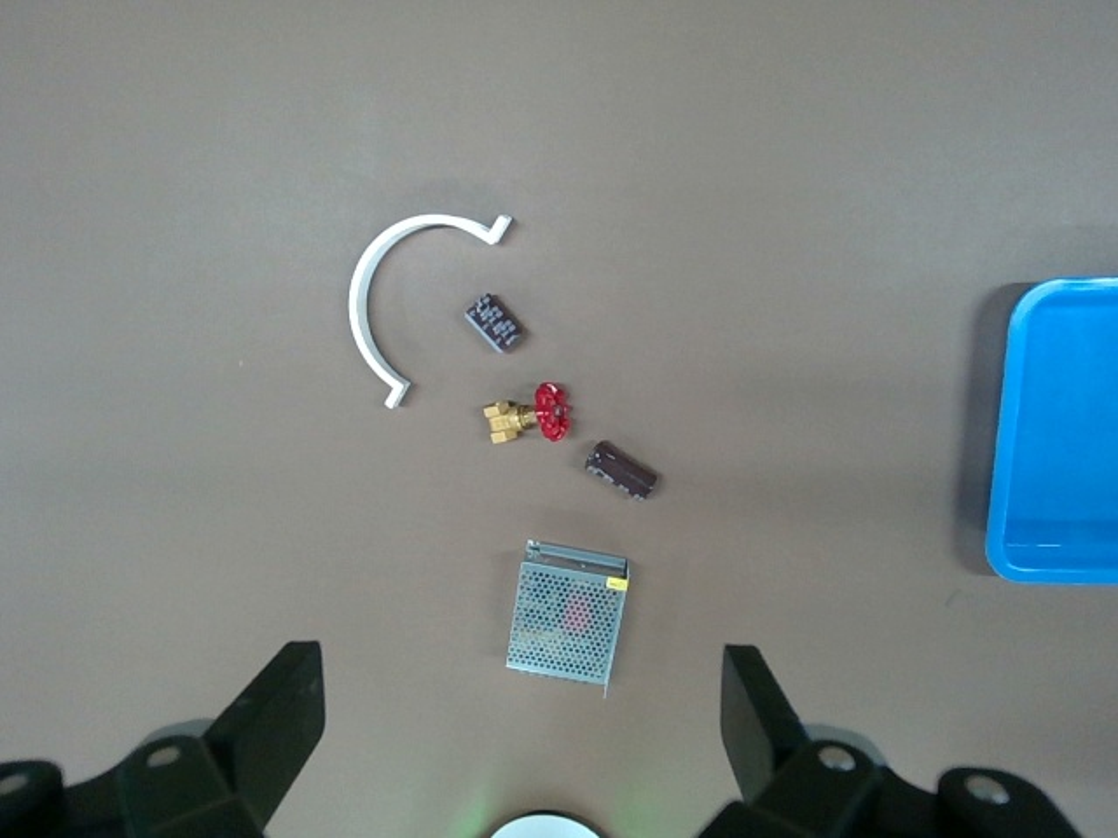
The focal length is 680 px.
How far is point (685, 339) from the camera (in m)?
0.606
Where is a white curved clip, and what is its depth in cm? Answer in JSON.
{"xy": [491, 234], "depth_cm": 57.9}
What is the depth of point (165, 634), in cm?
70.2
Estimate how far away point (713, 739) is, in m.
0.680
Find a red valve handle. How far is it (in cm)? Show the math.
Position in the image: (552, 411)
Edges: (552, 383), (552, 440)
Span in the image = 440 − 383 = 57 px
Physical span ≈ 5.0 cm
Distance from the camera = focal length × physical span / span in the image = 680 × 5.0 / 57 = 59.6 cm
